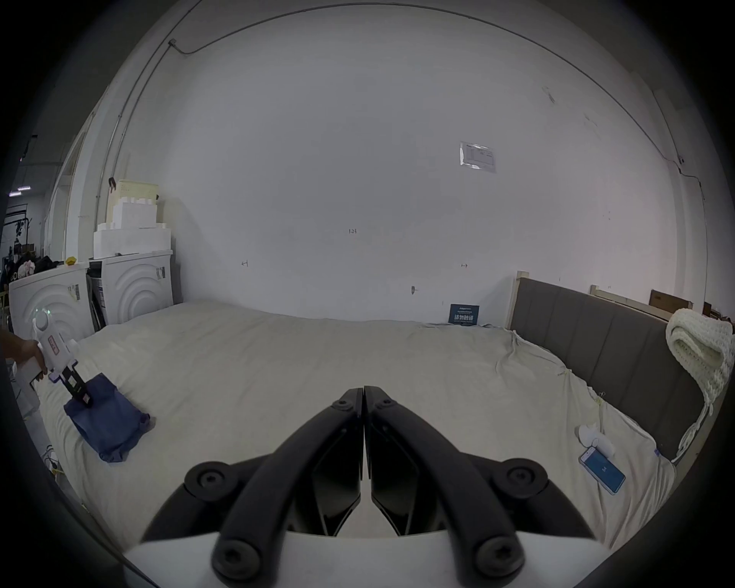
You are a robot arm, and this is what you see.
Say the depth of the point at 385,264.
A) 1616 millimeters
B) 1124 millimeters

B

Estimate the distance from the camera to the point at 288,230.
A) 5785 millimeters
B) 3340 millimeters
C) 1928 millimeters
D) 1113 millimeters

D

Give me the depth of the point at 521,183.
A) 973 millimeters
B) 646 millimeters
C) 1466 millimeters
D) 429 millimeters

A

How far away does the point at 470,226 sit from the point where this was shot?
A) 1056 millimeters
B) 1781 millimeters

A

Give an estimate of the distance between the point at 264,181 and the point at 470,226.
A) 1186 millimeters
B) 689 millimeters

A

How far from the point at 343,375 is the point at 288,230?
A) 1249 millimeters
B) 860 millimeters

B

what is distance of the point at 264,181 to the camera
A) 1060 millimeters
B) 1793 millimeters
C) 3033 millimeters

A

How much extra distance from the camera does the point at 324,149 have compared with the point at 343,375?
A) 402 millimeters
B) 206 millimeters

A

